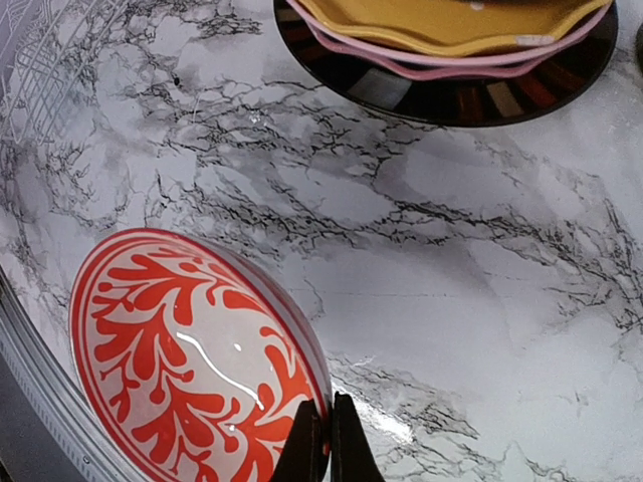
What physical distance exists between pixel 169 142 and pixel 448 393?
261 millimetres

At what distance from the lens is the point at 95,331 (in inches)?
4.83

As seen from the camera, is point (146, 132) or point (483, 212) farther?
point (146, 132)

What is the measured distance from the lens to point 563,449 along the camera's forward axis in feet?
0.481

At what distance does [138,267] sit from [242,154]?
12.5 cm

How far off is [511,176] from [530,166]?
0.53 inches

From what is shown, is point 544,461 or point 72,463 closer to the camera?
point 544,461

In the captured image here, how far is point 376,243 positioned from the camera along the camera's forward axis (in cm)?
19.2

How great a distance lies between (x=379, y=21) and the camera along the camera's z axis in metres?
0.141

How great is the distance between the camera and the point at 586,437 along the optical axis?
0.465 feet

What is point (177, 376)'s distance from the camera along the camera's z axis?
5.61 inches

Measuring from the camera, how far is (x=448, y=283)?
0.178 metres

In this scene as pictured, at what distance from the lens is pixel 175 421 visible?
0.434ft

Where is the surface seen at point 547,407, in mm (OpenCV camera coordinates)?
(136, 98, 154)

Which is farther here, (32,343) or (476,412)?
(32,343)

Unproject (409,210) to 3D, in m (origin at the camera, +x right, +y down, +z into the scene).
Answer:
(0.053, -0.015, 0.187)

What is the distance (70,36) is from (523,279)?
1.825ft

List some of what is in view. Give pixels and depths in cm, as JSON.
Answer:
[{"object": "red-and-white patterned bowl", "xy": [191, 351], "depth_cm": 14.4}]
